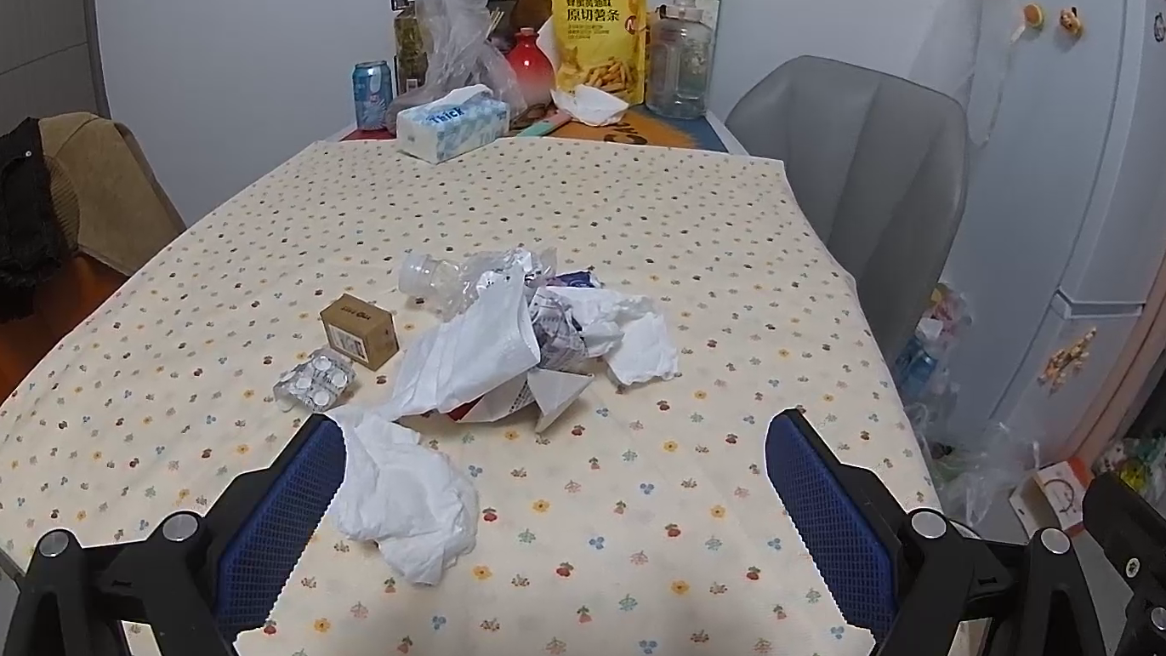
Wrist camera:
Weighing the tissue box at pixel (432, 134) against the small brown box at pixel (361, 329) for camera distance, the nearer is the small brown box.
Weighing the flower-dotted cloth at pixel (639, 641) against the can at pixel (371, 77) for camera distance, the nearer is the flower-dotted cloth.
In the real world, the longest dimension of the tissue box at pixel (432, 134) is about 15.9 centimetres.
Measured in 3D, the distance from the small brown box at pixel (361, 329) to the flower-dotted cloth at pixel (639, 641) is 24.0 centimetres.
